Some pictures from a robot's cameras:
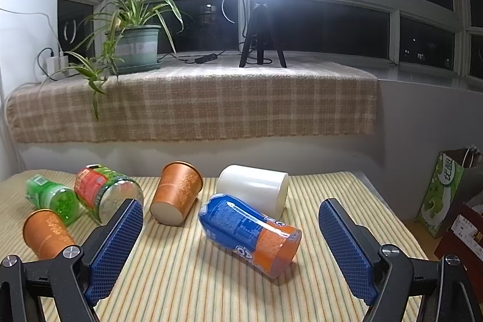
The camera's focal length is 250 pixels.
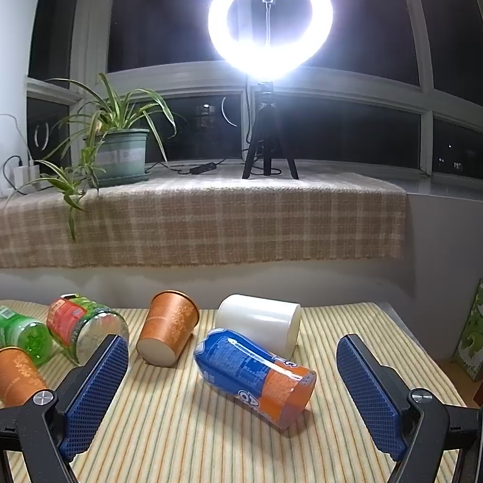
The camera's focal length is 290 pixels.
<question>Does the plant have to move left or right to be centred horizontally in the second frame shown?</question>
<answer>right</answer>
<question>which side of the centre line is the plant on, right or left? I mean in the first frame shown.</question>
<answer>left</answer>
